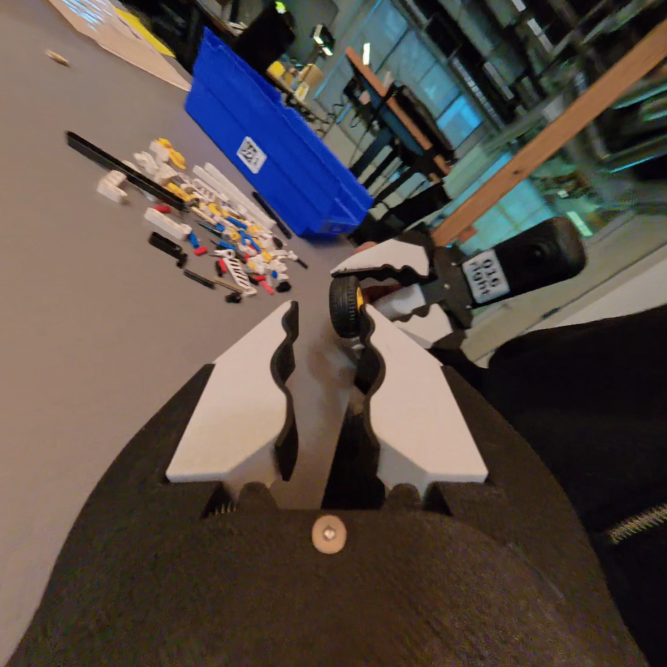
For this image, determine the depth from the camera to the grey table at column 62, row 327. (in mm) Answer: I'd estimate 141 millimeters.
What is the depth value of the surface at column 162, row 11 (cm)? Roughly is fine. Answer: It's about 192 centimeters away.
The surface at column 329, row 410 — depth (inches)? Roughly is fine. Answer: Roughly 10 inches.
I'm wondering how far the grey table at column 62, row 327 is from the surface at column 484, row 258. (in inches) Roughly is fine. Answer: approx 11 inches
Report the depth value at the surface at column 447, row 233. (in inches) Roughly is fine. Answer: 107 inches from the camera.
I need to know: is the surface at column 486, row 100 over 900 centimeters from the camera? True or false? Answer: False.
